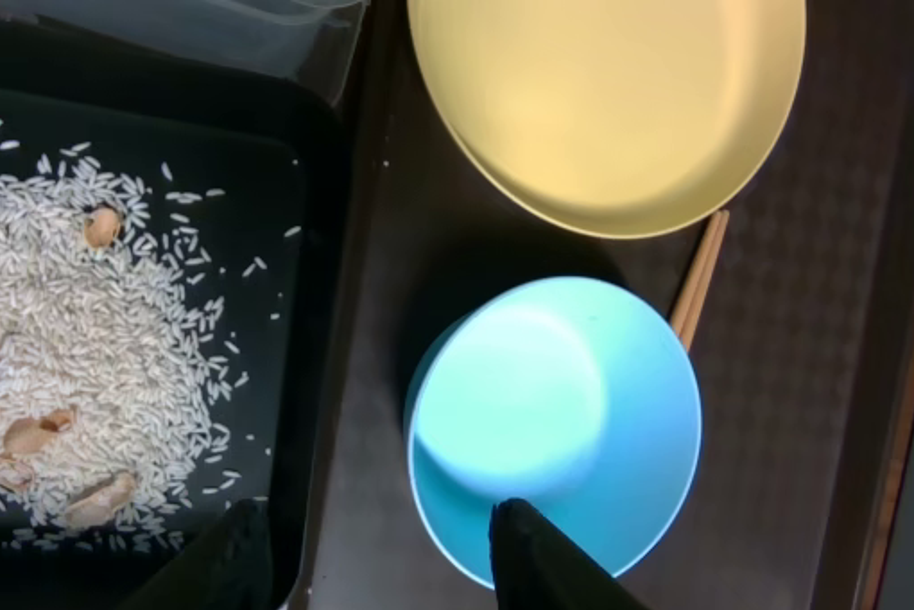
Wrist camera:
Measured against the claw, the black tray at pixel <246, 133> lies left.
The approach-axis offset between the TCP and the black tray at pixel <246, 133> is 6.3 inches.
